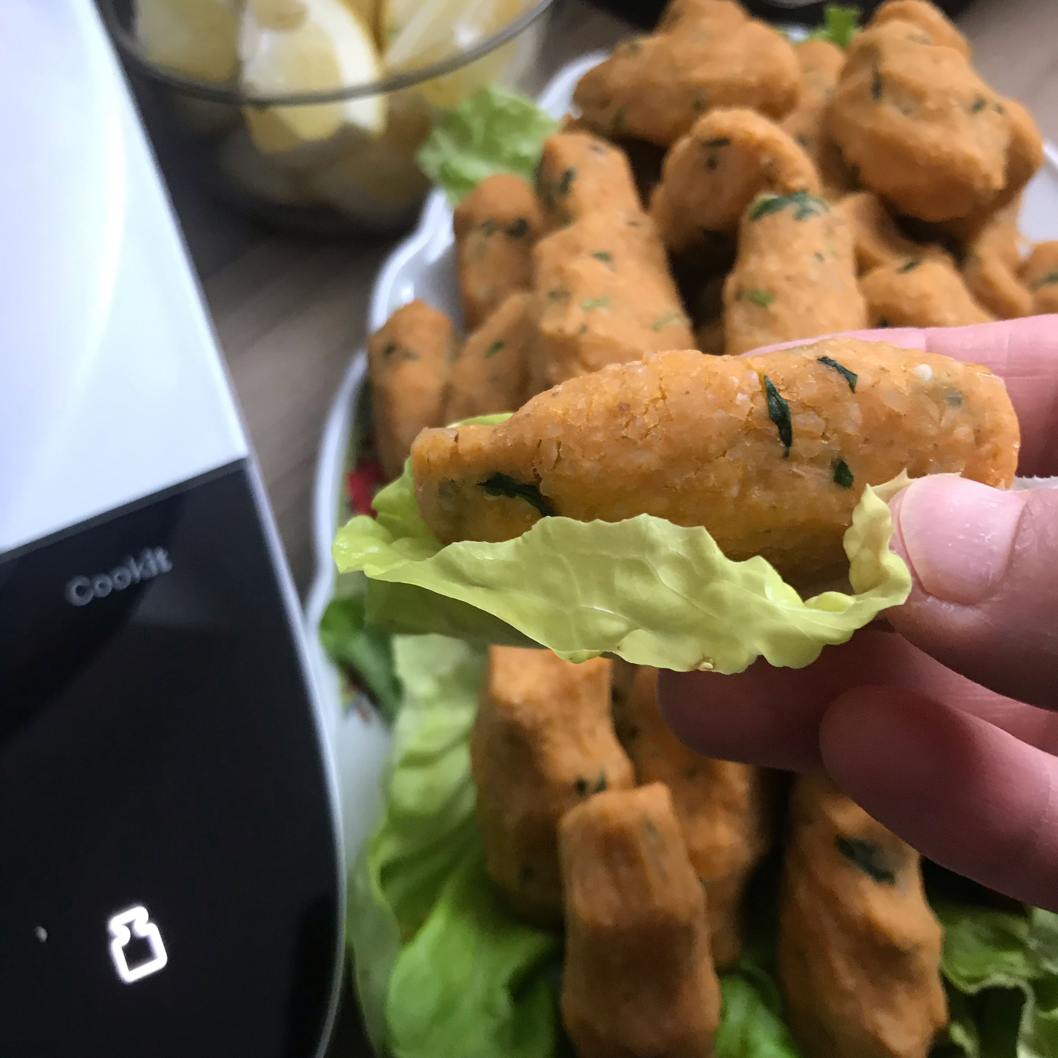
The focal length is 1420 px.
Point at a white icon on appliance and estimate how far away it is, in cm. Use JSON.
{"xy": [126, 934], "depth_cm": 20.2}
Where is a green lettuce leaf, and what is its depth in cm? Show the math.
Pixel: (616, 585)
Endpoints: (341, 568), (899, 602)
Size in the image = sqrt((899 - 341)^2 + (602 - 568)^2) = 559 px
Real size ≈ 6.5 cm
Depth = focal length * real size / size in the image = 1420 * 6.5 / 559 = 16.5 cm
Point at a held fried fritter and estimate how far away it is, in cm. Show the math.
Pixel: (725, 444)
Endpoints: (416, 478), (1012, 415)
Size in the image = sqrt((1012 - 416)^2 + (478 - 415)^2) = 599 px
Real size ≈ 7.0 cm
Depth = focal length * real size / size in the image = 1420 * 7.0 / 599 = 16.6 cm
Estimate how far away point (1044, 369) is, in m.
0.24
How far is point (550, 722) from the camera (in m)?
0.25
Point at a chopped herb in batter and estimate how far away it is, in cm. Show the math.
Pixel: (793, 200)
Endpoints: (750, 208), (826, 204)
Size in the image = sqrt((826 - 750)^2 + (208 - 204)^2) = 76 px
Real size ≈ 1.5 cm
Depth = focal length * real size / size in the image = 1420 * 1.5 / 76 = 28.0 cm
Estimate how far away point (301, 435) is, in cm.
33.1
